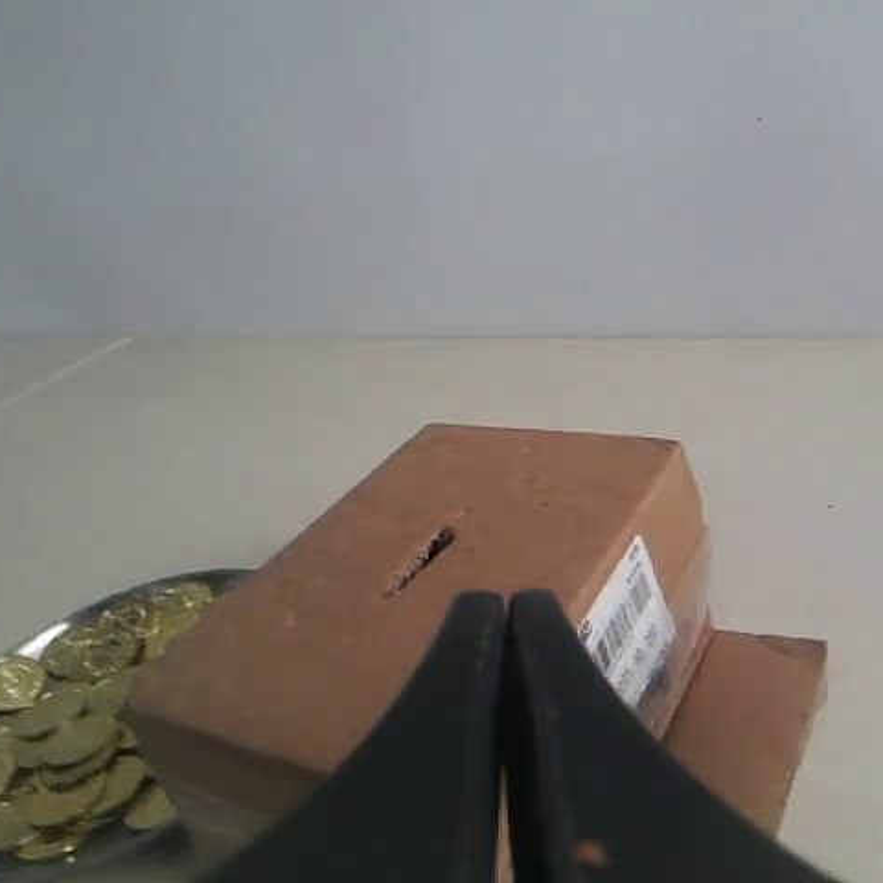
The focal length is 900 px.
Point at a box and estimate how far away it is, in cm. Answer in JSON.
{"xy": [265, 698], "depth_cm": 28.7}
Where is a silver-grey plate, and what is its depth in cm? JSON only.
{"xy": [122, 841], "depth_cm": 37.5}
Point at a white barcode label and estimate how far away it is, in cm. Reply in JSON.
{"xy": [628, 630], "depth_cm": 32.4}
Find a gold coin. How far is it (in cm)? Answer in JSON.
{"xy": [11, 681], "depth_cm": 48.7}
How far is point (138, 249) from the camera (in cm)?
98.4
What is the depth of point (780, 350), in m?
0.681
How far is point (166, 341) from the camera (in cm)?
103.2
